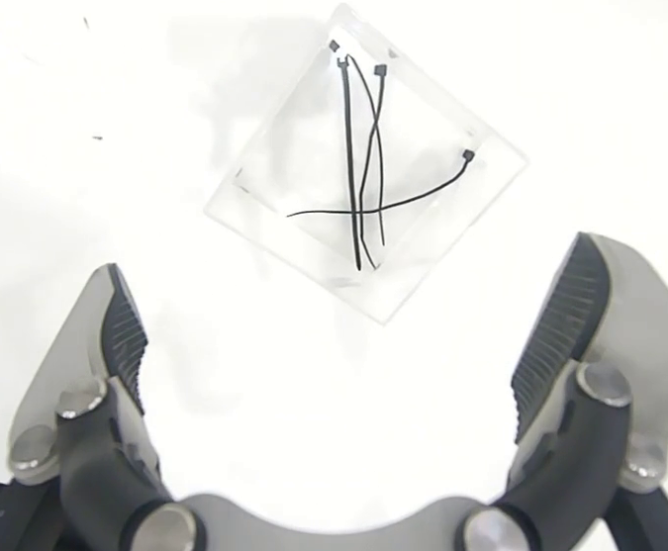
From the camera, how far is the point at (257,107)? Around 19.3 centimetres
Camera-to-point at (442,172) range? Around 21.0 centimetres
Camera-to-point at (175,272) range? Around 23.0 centimetres
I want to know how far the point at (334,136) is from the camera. Around 20.0 centimetres
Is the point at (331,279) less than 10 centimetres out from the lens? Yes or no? No
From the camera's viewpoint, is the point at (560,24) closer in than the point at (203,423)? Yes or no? Yes
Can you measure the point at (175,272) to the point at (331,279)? Around 8.1 centimetres
